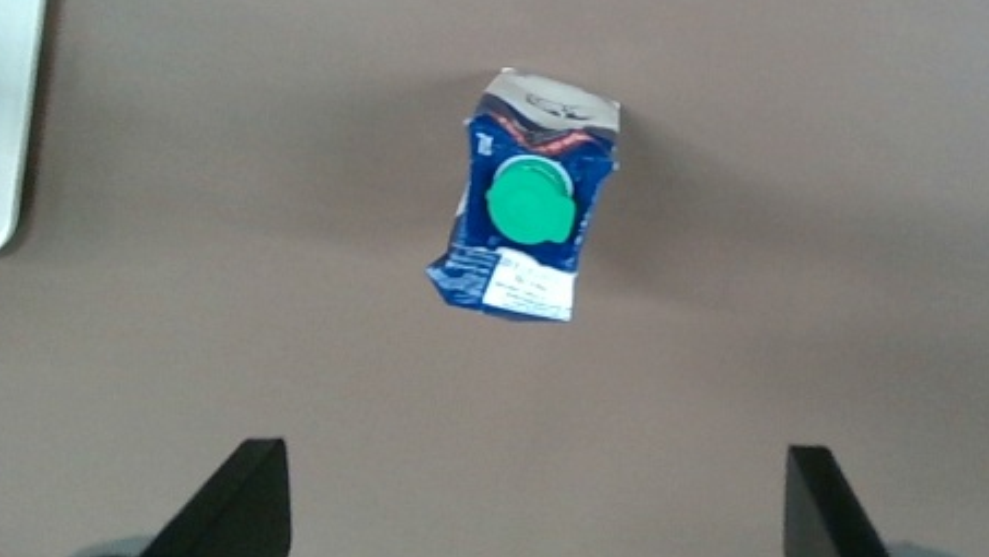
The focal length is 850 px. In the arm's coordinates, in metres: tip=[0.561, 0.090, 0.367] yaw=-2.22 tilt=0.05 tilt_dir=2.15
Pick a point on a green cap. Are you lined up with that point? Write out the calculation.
Green cap: at (531, 204)
Where the gripper would land: (577, 236)
Offset right in the picture ≈ -0.018 m
Offset up in the picture ≈ 0.014 m
Picture right, in the arm's axes = (cos(yaw), sin(yaw)) = (cos(-2.22), sin(-2.22)) = (-0.605, -0.797)
Picture up, in the arm's axes = (-sin(yaw), cos(yaw)) = (0.797, -0.605)
Move = offset right × picture right + offset up × picture up = -0.018 × (-0.605, -0.797) + 0.014 × (0.797, -0.605) = (0.022, 0.006) m
New position = tip + move = (0.561, 0.090) + (0.022, 0.006) = (0.583, 0.096) m
Distance to move = √(0.022² + 0.006²) = 0.023 m
Lined up (within 0.02 m)? 0.023 ≥ 0.02, so no
